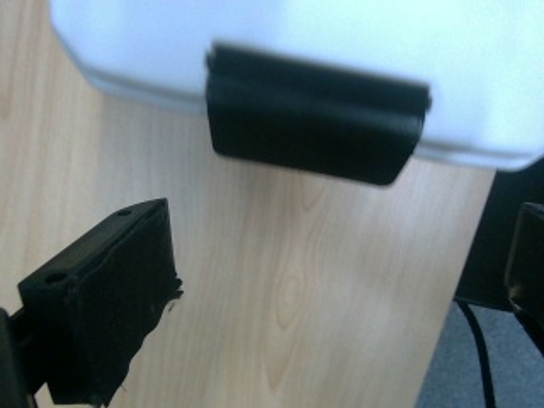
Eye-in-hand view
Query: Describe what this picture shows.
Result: Black gripper fingers are at the left and right edges above a light wood-grain surface, with a white object that has a black clip-like part at the top and a grey floor with a black cable at the lower right.
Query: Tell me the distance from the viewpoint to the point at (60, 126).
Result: 0.278 m.
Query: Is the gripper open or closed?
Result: The gripper is open, with its two black fingers far apart.
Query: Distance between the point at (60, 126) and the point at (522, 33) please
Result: Just about 0.285 m.
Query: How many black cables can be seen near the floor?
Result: One black cable can be seen there.
